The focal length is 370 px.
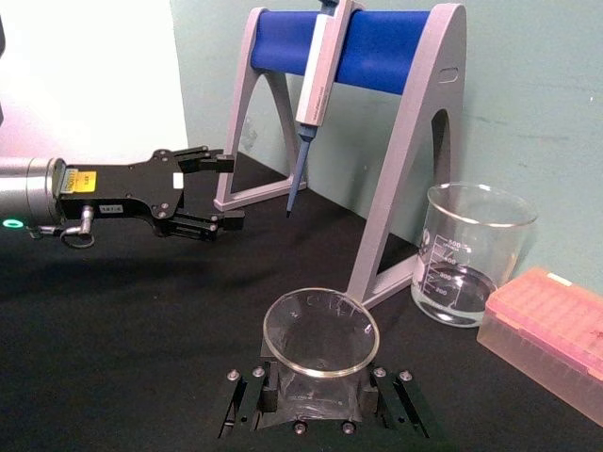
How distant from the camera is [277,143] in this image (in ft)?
2.293

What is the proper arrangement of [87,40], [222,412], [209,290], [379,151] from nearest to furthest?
[222,412], [209,290], [379,151], [87,40]

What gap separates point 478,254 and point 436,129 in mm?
125

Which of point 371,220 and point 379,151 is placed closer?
point 371,220

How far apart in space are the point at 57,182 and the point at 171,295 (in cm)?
15.3

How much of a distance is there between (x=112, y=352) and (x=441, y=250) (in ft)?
0.992

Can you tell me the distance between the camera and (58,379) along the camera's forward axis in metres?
0.292

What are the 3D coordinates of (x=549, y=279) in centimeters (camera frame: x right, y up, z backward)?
(23.2, -4.9, -34.1)

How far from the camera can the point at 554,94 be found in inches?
12.65

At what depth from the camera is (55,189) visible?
292mm

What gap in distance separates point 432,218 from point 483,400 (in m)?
0.153

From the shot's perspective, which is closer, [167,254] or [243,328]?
[243,328]

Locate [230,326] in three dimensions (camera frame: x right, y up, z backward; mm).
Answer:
(-65, -95, -350)

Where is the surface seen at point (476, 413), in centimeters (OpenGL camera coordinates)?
(13.4, -14.2, -27.9)

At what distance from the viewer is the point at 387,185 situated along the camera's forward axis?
332 mm

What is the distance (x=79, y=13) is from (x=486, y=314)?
0.982 metres

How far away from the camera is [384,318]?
1.202 feet

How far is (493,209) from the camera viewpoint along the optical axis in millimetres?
359

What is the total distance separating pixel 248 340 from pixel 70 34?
0.858 metres

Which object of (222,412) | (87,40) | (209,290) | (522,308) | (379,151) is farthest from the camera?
(87,40)

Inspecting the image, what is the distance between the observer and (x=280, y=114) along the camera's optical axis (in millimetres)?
570

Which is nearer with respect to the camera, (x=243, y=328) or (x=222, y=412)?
(x=222, y=412)

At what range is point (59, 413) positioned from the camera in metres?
0.266
